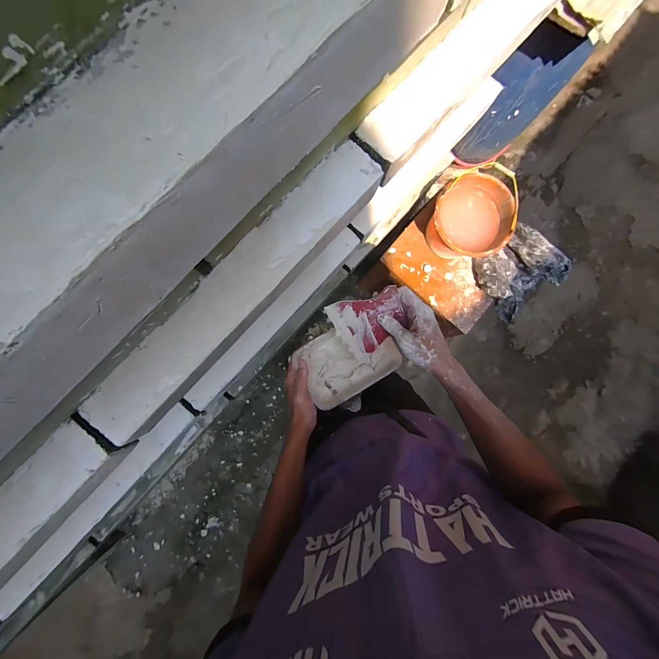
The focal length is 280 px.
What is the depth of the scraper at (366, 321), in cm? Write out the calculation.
Edge pixels: (335, 330), (403, 305)
Actual span ~ 11.5 cm
Span in pixels = sqrt((403 - 335)**2 + (330 - 305)**2) = 72 px
Distance = focal length * actual span / span in pixels = 280 * 11.5 / 72 = 44.7 cm
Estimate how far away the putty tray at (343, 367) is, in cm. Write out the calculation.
Edge pixels: (308, 390), (392, 339)
Actual span ~ 17.2 cm
Span in pixels = sqrt((392 - 308)**2 + (390 - 339)**2) = 98 px
Distance = focal length * actual span / span in pixels = 280 * 17.2 / 98 = 49.1 cm
